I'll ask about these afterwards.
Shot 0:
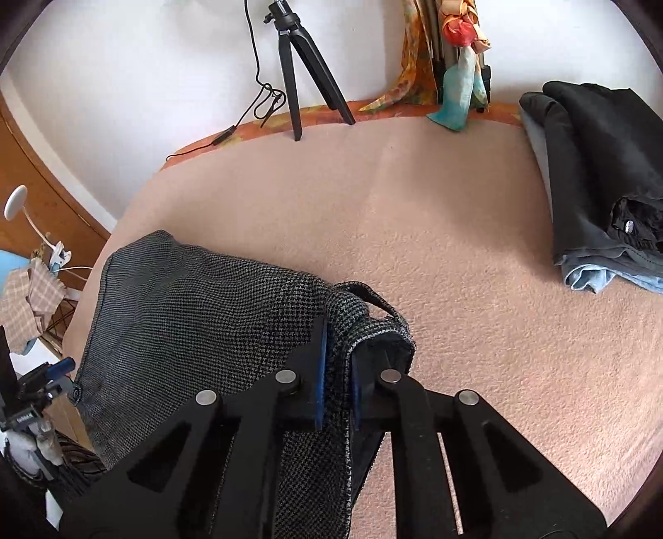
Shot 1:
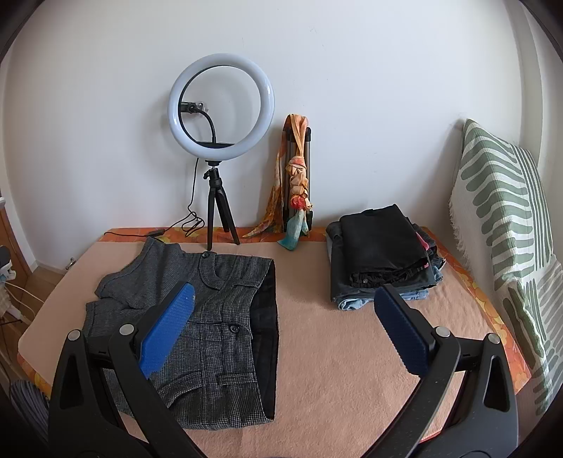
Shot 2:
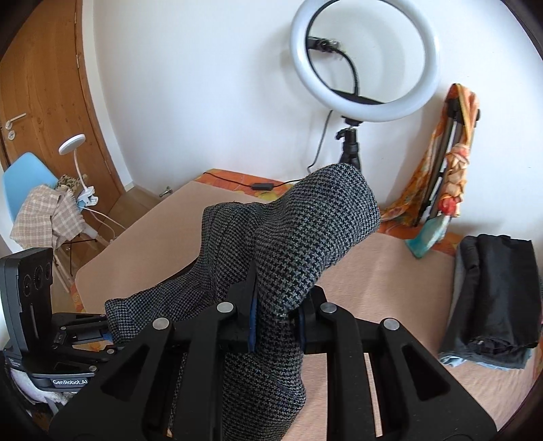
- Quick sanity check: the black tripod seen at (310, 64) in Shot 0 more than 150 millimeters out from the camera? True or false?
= True
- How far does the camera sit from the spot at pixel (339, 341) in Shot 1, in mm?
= 325
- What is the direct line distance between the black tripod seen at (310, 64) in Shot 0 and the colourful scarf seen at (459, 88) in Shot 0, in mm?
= 190
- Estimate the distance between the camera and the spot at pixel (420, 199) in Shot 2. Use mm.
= 352
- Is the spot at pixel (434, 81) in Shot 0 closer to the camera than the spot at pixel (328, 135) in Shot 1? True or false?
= True
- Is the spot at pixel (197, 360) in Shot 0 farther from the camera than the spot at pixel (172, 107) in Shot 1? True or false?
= False
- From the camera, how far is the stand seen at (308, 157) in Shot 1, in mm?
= 510
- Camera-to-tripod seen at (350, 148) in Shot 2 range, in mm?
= 339
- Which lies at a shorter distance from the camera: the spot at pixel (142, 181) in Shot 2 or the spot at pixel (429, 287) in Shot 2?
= spot at pixel (429, 287) in Shot 2
